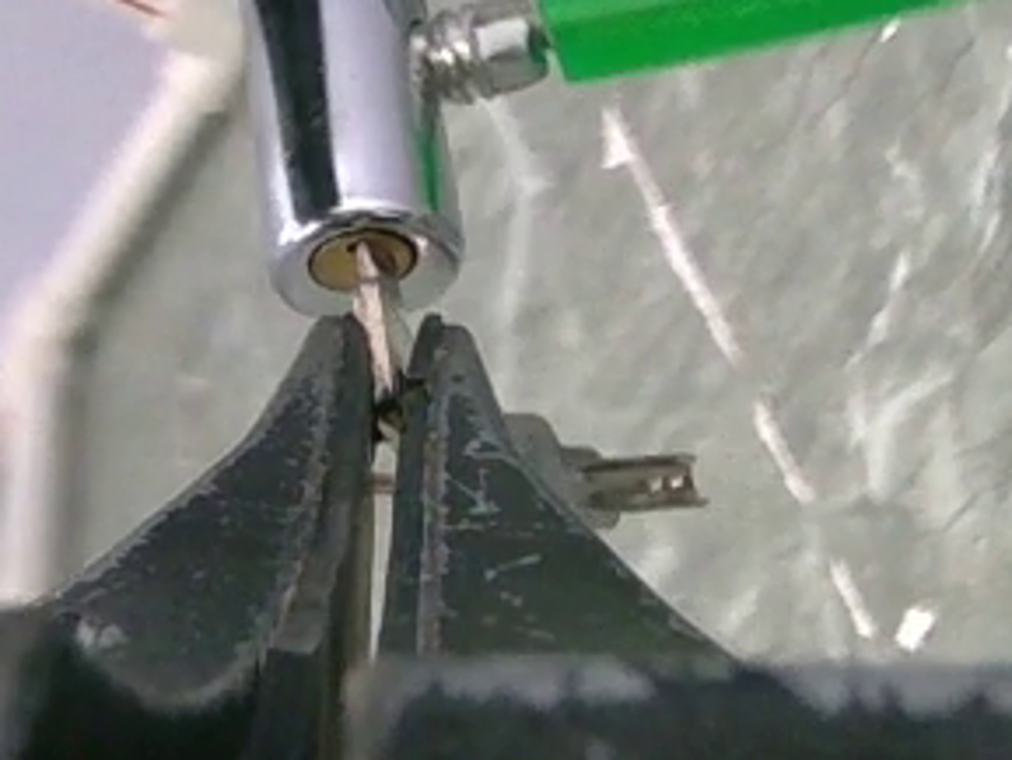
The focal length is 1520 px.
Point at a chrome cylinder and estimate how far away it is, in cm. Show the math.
Location: (358, 173)
Edges: (258, 136), (435, 114)
Span in pixels = sqrt((435 - 258)^2 + (136 - 114)^2) = 178 px
True span ≈ 2.0 cm
Depth = focal length * true span / span in pixels = 1520 * 2.0 / 178 = 17.1 cm
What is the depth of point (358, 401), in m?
0.113
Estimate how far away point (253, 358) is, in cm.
53.7
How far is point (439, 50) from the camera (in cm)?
17.3
